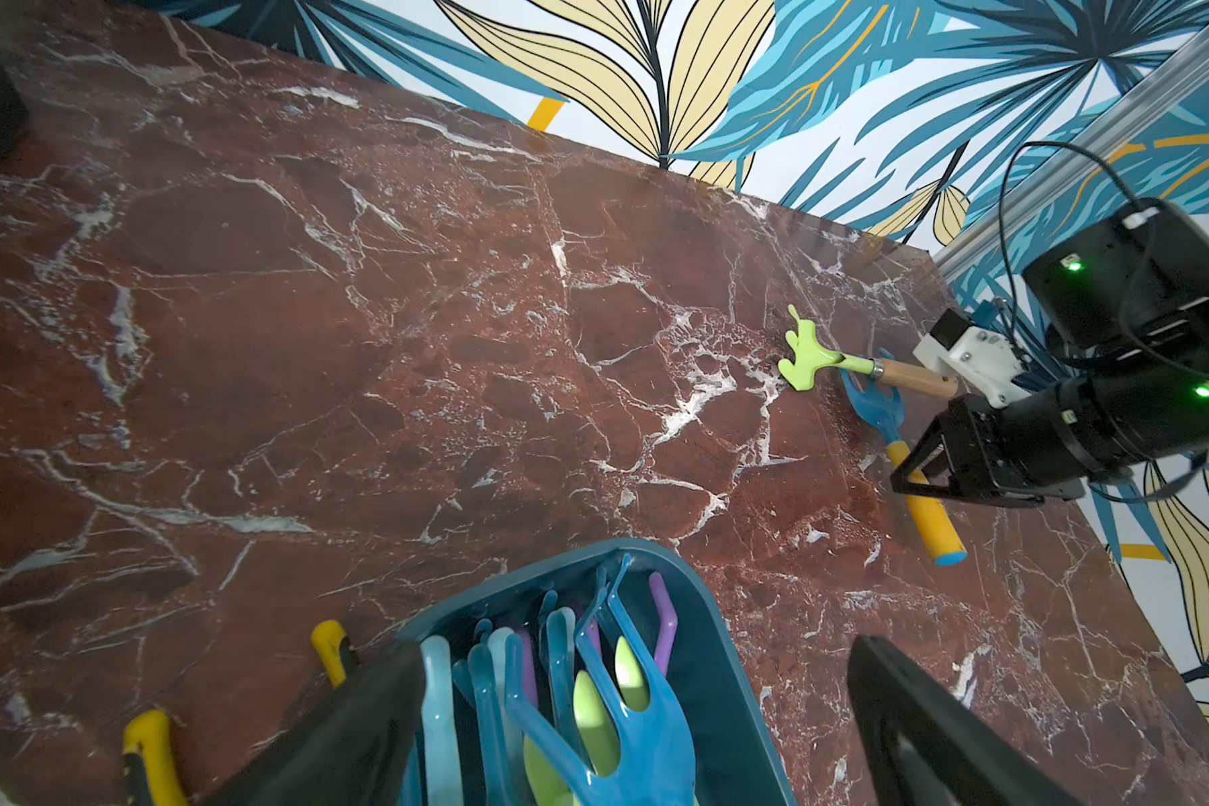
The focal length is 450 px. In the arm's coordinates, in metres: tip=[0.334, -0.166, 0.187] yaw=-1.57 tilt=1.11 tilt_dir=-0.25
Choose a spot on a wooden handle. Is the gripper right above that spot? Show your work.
Wooden handle: pixel (907, 376)
Where the gripper would land: (516, 687)
Offset right in the picture ~ 0.313 m
Offset up in the picture ~ 0.228 m
Picture right, in the arm's axes = (cos(yaw), sin(yaw)) = (cos(-1.57), sin(-1.57)) = (0.001, -1.000)
Picture up, in the arm's axes = (-sin(yaw), cos(yaw)) = (1.000, 0.001)
Move = offset right * picture right + offset up * picture up = 0.313 * (0.001, -1.000) + 0.228 * (1.000, 0.001) = (0.228, -0.313) m
New position = tip + move = (0.334, -0.166) + (0.228, -0.313) = (0.562, -0.479) m
Distance to move = sqrt(0.228**2 + (-0.313)**2) = 0.387 m
Lined up (within 0.02 m)? 0.387 >= 0.02, so no
